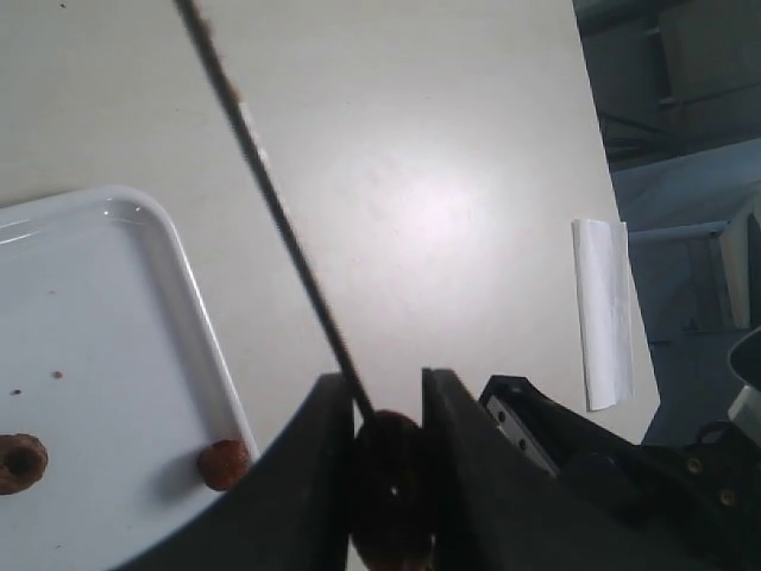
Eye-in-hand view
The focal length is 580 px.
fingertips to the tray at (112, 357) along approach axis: 14.8 centimeters
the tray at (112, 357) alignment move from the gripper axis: left: 13.0 centimeters, down: 7.2 centimeters
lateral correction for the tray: left
